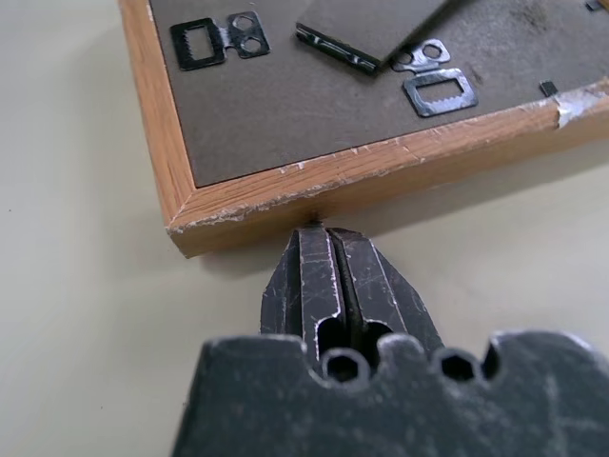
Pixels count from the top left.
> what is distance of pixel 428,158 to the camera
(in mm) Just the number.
97
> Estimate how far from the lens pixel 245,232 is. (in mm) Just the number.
99
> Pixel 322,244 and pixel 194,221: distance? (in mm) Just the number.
30
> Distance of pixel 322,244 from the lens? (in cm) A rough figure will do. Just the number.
9
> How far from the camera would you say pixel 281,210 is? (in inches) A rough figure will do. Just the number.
4
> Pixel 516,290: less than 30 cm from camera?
Yes.
